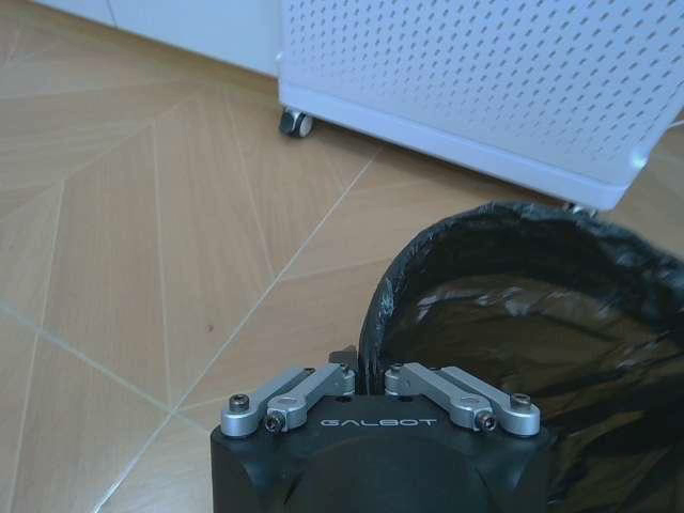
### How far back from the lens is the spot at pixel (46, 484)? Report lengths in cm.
40

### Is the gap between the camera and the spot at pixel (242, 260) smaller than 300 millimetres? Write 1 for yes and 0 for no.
0

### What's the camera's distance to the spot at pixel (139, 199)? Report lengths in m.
0.65

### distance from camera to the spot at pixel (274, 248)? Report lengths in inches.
24

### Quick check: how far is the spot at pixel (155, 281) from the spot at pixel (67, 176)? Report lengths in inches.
11

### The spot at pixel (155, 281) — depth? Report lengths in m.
0.56

